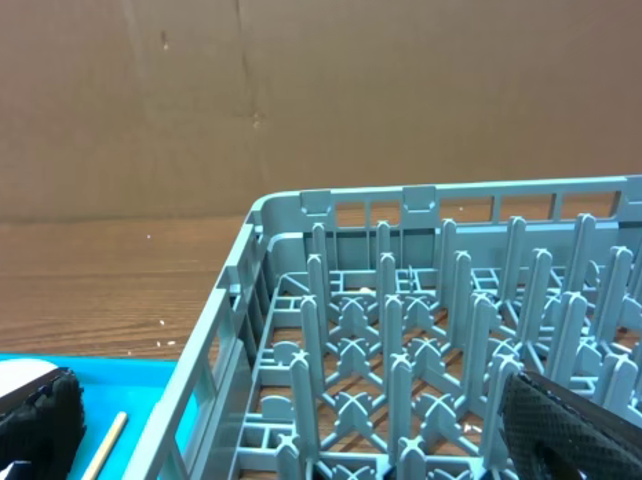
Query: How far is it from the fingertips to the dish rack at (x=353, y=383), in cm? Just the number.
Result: 24.7
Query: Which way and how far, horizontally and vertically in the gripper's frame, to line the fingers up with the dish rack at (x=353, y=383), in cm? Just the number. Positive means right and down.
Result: [4.3, 16.5]
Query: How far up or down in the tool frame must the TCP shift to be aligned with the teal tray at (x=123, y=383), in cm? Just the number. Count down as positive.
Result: 18.8
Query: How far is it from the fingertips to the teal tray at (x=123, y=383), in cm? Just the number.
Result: 30.7
